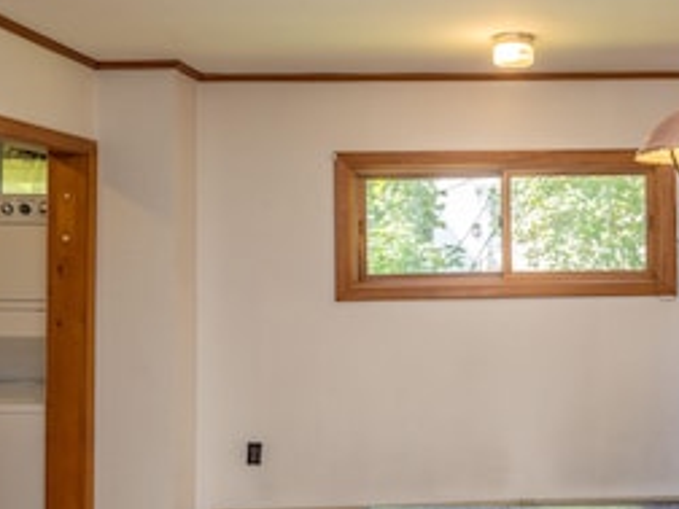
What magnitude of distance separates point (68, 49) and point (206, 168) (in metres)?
0.80

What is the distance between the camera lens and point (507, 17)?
3.11 m

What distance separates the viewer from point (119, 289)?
13.4 feet

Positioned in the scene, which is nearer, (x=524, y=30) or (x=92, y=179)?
(x=524, y=30)

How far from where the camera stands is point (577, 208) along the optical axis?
4076 mm

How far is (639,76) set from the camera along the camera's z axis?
3952 millimetres

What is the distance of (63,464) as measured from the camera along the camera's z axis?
3.99m

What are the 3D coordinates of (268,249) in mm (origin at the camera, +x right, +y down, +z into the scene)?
(-320, -18, 4304)

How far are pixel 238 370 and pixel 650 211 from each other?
7.25ft

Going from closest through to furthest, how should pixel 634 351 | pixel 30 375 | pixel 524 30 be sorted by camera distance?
1. pixel 524 30
2. pixel 634 351
3. pixel 30 375

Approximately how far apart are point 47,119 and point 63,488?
1598 mm

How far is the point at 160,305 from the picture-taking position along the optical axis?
4057mm

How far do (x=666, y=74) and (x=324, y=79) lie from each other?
1.68m

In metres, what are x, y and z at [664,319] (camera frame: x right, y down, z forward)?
(1.61, 0.32, 3.90)

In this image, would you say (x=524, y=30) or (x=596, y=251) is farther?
(x=596, y=251)

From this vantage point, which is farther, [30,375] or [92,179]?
[30,375]

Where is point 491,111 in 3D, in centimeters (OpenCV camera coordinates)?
(77, -71, 411)

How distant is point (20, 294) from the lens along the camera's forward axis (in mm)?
4690

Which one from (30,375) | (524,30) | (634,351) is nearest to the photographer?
(524,30)

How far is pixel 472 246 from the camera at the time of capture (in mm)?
4165

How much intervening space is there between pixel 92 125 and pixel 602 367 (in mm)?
2617

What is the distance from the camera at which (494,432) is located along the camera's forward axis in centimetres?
404

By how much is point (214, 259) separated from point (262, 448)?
3.17 ft
